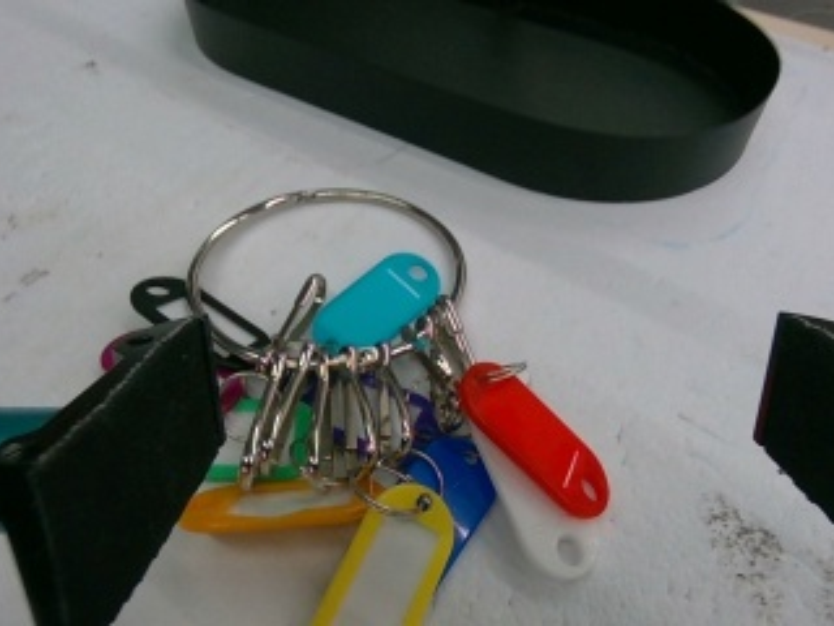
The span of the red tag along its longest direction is 47 mm.
